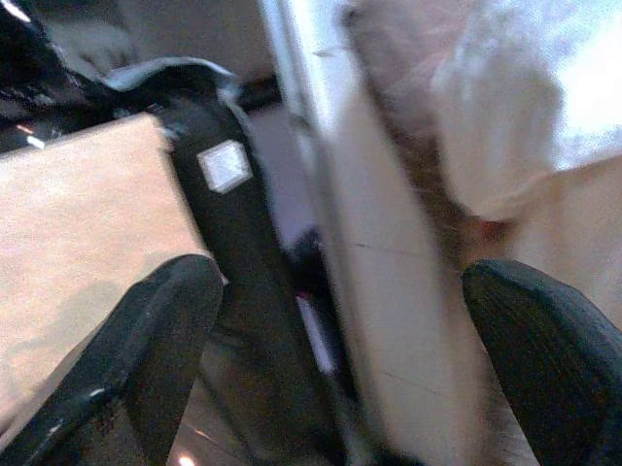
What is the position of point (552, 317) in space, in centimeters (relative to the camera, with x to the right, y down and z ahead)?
(4.2, 1.5, 6.9)

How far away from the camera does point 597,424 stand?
6.0 centimetres

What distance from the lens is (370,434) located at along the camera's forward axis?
0.901 metres

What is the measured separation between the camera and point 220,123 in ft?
1.601

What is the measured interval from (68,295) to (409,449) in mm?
803

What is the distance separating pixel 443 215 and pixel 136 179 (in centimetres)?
30.1

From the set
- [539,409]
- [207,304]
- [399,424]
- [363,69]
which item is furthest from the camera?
[399,424]

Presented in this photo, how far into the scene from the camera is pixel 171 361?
0.243ft

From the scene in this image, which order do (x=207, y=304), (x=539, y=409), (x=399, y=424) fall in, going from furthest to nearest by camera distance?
1. (x=399, y=424)
2. (x=207, y=304)
3. (x=539, y=409)

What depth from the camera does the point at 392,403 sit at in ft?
2.755

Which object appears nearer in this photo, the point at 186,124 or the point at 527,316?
the point at 527,316

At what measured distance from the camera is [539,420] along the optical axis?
0.242 ft

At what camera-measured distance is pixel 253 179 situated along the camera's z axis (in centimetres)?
53.1

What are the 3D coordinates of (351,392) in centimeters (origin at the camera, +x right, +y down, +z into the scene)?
(8.2, 36.5, 90.5)

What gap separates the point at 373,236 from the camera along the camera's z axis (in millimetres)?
580

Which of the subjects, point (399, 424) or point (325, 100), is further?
point (399, 424)

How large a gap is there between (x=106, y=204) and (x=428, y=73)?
1.023 feet

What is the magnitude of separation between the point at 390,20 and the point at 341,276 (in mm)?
435

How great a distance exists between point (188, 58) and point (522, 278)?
20.94 inches

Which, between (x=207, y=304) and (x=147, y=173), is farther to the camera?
(x=147, y=173)

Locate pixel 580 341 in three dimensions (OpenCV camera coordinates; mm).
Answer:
(43, 17, 63)

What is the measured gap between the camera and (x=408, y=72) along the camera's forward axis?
0.305 m

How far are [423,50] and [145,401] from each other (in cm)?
31.5
